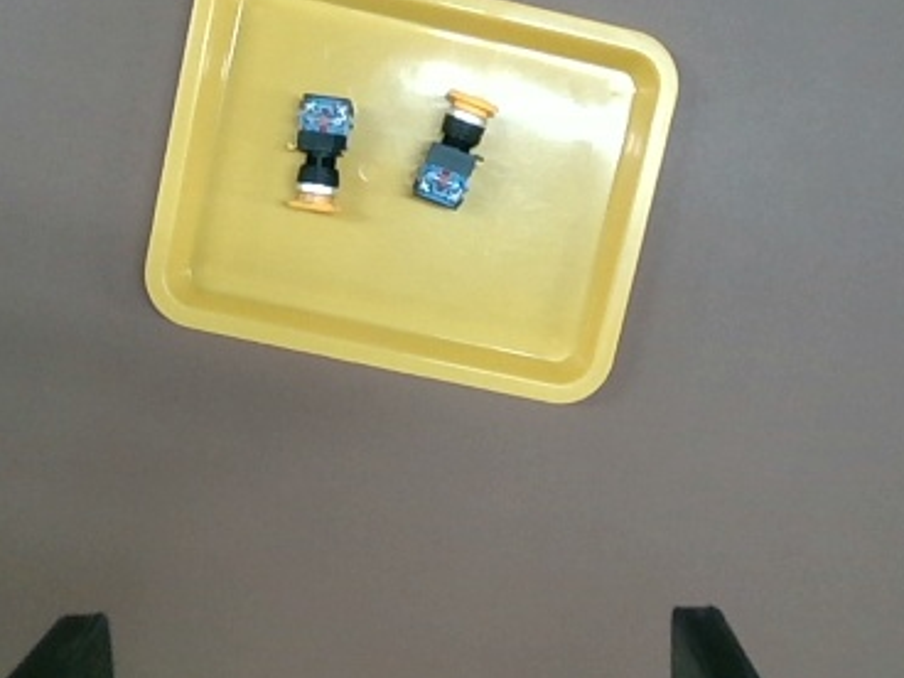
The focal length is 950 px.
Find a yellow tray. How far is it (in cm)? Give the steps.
Location: (494, 293)
Endpoints: (172, 124), (641, 230)
Size in the image = √((641 - 172)² + (230 - 124)²) = 481 px
Actual size ≈ 33.2 cm
Depth = focal length · actual size / size in the image = 950 · 33.2 / 481 = 65.6 cm
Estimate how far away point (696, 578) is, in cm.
71.8
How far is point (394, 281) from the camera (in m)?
0.69
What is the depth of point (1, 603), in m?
0.71
